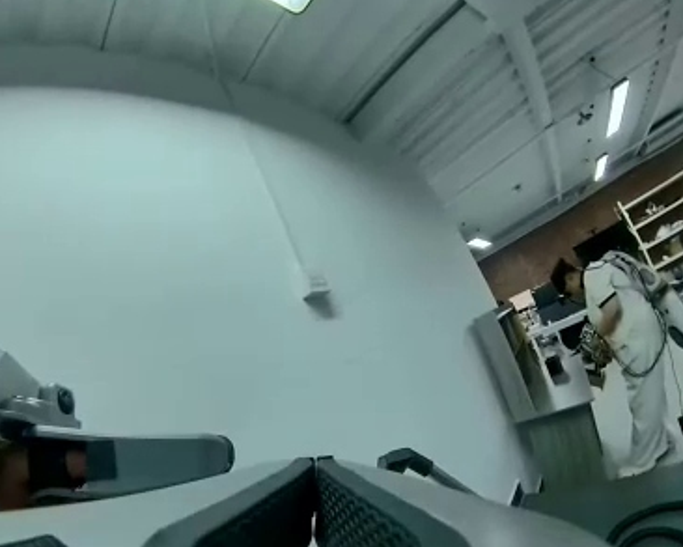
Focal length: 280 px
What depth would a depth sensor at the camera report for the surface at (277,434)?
~54.4 cm
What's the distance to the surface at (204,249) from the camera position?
~66.5 cm
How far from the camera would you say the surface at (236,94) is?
~117.0 cm
